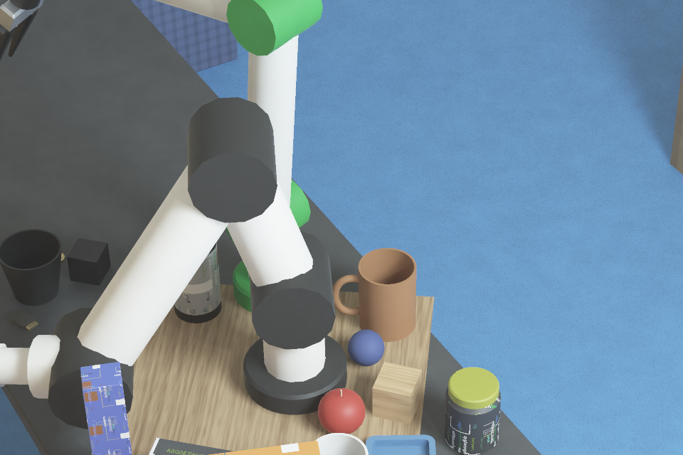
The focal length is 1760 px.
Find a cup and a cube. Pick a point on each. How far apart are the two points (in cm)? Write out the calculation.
Cup: at (32, 265), depth ≈ 247.6 cm
Cube: at (89, 261), depth ≈ 244.8 cm
Difference across the image ≈ 8.4 cm
Depth difference = 247.6 − 244.8 = 2.8 cm
Distance = √(difference across the image² + depth difference²) = √(8.4² + 2.8²) = 8.9 cm
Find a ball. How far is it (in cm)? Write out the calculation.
Pixel: (366, 348)
Edge pixels: (366, 329), (366, 365)
Size in pixels = 365 − 329 = 36 px
True size ≈ 4.7 cm
Distance = focal length × true size ÷ size in pixels = 1760 × 4.7 ÷ 36 = 229.8 cm
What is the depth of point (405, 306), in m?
2.344
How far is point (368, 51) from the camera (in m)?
4.231
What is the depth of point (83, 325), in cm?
216.2
